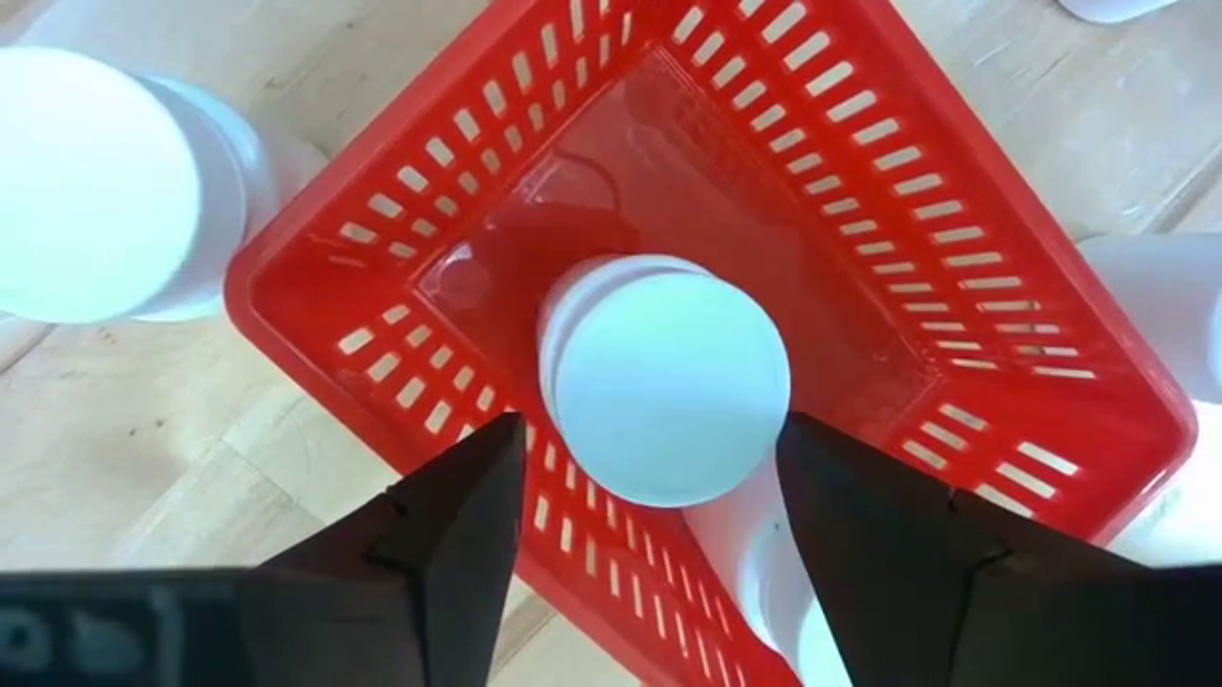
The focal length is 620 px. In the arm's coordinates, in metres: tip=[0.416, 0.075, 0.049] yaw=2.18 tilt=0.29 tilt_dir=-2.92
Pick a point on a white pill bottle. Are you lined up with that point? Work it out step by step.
White pill bottle: pixel (665, 382)
Where the gripper would land: (667, 448)
Offset right in the picture ≈ -0.003 m
Offset up in the picture ≈ 0.013 m
Picture right, in the arm's axes = (cos(yaw), sin(yaw)) = (cos(2.18), sin(2.18)) = (-0.572, 0.820)
Picture up, in the arm's axes = (-sin(yaw), cos(yaw)) = (-0.820, -0.572)
Move = offset right × picture right + offset up × picture up = -0.003 × (-0.572, 0.820) + 0.013 × (-0.820, -0.572) = (-0.009, -0.010) m
Target = tip + move = (0.416, 0.075) + (-0.009, -0.010) = (0.407, 0.065) m
Distance to move = √((-0.009)² + (-0.010)²) = 0.013 m
Lined up (within 0.02 m)? 0.013 < 0.02, so yes
